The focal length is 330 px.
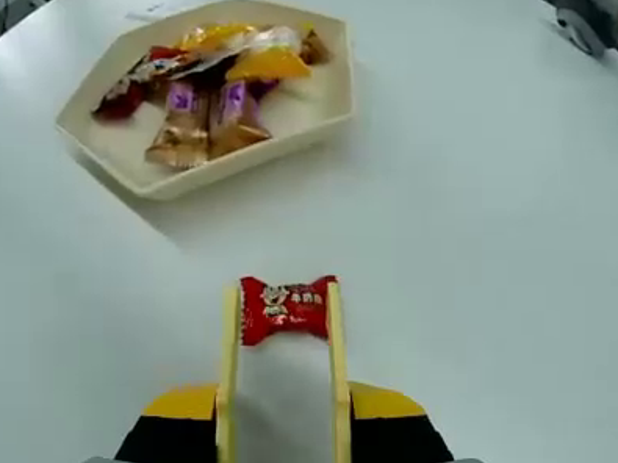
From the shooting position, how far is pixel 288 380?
133 mm

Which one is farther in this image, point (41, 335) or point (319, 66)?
point (319, 66)

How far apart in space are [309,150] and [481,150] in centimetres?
11.9

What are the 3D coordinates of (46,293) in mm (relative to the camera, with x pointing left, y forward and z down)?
(150, 144, 36)

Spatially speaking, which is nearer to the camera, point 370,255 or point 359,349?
point 359,349

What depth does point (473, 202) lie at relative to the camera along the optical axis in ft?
0.589

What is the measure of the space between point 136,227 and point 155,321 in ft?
0.184

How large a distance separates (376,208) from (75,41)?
1.360 feet

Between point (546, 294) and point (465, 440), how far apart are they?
0.307ft

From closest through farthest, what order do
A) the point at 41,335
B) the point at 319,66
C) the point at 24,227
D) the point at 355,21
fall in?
the point at 41,335
the point at 24,227
the point at 319,66
the point at 355,21

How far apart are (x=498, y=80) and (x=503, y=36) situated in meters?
0.125

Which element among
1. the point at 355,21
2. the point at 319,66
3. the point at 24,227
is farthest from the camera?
the point at 355,21

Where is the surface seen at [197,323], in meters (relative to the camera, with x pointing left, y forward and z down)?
(0.051, 0.143, 0.043)

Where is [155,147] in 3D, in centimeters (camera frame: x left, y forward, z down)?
(8.3, 16.2, -4.6)

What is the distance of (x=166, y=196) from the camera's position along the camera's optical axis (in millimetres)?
154

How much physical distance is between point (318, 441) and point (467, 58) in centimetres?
32.4

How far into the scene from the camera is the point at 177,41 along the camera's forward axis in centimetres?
23.9

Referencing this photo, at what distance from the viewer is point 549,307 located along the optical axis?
149 mm

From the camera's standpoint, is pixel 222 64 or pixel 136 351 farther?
pixel 222 64

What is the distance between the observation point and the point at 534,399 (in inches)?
4.92

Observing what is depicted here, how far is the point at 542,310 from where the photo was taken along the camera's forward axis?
148 mm

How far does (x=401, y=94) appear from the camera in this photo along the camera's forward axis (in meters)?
0.223

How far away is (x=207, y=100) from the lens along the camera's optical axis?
182 millimetres
